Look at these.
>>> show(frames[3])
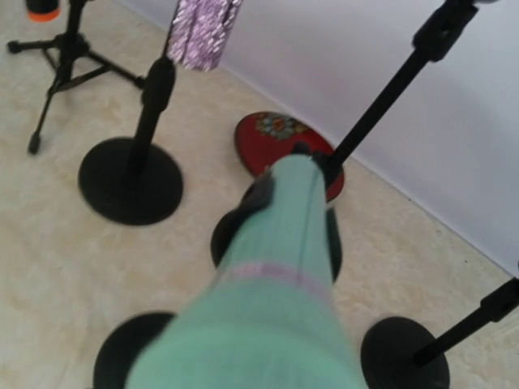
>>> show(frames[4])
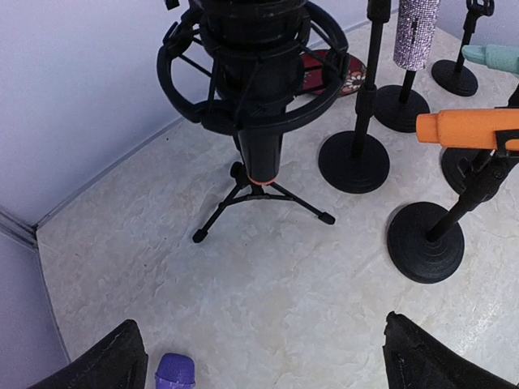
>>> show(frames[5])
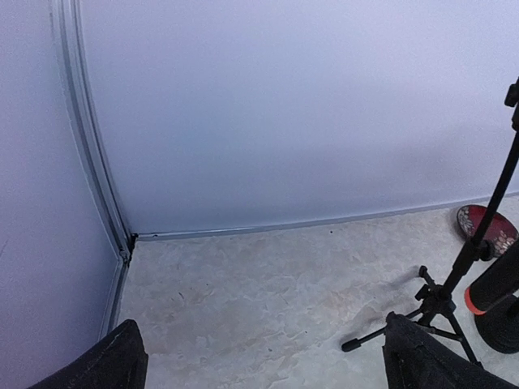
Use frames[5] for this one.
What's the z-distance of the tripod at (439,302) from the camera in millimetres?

260

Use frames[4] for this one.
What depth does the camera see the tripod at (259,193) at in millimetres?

389

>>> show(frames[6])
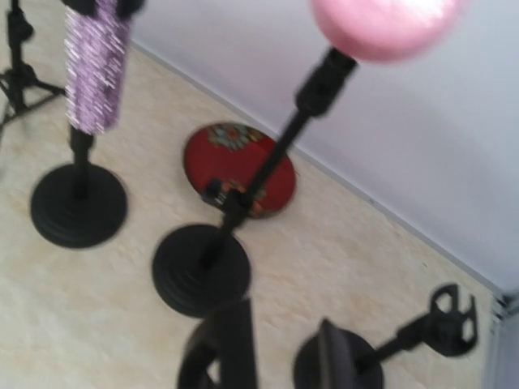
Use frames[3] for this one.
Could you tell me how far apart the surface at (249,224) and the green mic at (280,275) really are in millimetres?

41

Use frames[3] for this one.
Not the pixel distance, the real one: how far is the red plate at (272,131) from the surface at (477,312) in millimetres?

346

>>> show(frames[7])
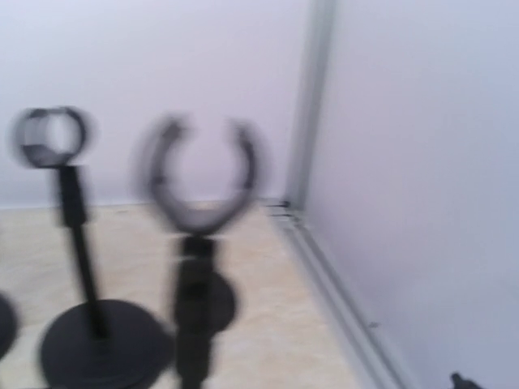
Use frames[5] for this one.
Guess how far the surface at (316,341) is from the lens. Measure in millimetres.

309

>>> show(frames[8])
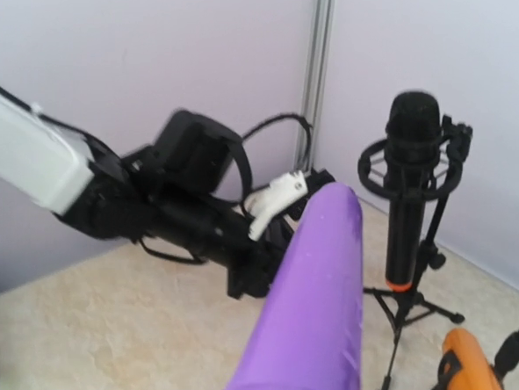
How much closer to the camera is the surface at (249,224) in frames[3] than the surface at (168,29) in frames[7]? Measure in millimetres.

380

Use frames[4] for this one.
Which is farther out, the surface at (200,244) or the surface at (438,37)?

surface at (438,37)

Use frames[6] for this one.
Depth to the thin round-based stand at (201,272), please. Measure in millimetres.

437

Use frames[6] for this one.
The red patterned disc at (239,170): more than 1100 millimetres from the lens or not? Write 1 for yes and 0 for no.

0

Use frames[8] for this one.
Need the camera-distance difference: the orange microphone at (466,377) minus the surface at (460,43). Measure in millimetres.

-413

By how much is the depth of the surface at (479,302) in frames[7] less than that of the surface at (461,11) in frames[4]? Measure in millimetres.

262

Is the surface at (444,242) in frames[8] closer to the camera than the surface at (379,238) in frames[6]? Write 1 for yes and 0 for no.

0

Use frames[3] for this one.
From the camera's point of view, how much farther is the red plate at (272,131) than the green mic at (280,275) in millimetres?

475

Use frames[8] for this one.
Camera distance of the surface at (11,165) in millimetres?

305

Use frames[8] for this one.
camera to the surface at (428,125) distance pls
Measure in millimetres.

359

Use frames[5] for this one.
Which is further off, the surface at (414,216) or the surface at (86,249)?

surface at (414,216)

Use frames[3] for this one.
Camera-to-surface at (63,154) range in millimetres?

411

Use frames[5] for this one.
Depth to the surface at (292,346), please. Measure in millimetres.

306

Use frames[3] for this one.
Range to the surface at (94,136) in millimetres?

445

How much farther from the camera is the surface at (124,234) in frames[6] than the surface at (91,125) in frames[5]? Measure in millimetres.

92

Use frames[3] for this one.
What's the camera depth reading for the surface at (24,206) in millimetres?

356

